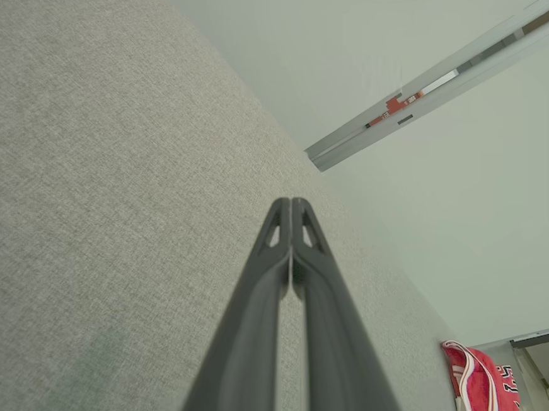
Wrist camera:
Operator: Would point (92, 271) be more than 0.076 metres from the camera in this shot? Write 1 for yes and 0 for no.
Robot: 1
Operator: Would point (9, 324) be more than 0.075 metres from the camera in this shot? Write 1 for yes and 0 for no.
Robot: 1
Operator: Would point (386, 48) be more than 0.39 metres from the camera in this shot? Write 1 for yes and 0 for no.
Robot: 1
Operator: Would point (445, 346) be more than 0.3 metres from the camera in this shot? Write 1 for yes and 0 for no.
Robot: 1
Operator: Would point (107, 183) be more than 0.38 metres from the camera in this shot? Write 1 for yes and 0 for no.
Robot: 0
Operator: Would point (545, 275) be more than 2 metres from the camera in this shot? Write 1 for yes and 0 for no.
Robot: 0
Operator: What's the camera depth reading for point (17, 192)? Reply in plain English.
Robot: Point (17, 192) has a depth from the camera of 0.154 metres.
Operator: How far does point (17, 192) sit from point (107, 183)? Reply in plain English.
Robot: The 3D distance between point (107, 183) and point (17, 192) comes to 0.046 metres.
